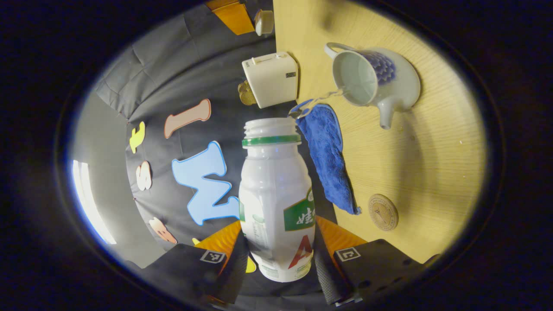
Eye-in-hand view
**Question:** Depth estimate for the blue cloth at (x=327, y=163), please. Measure in cm. A rough figure will do. Digits only.
**Answer:** 39

**Question:** Estimate how far the blue cloth at (x=327, y=163) lies from point (x=224, y=167) in the physical scene. Measure in cm. A rough figure will do. Digits only.
**Answer:** 43

**Question:** From the camera, how far is the round coaster at (x=382, y=211), in cm? A rough figure will do. Digits only.
**Answer:** 21

**Question:** Is it point (x=265, y=122) or point (x=204, y=150) that's farther from the camera?
**Answer:** point (x=204, y=150)

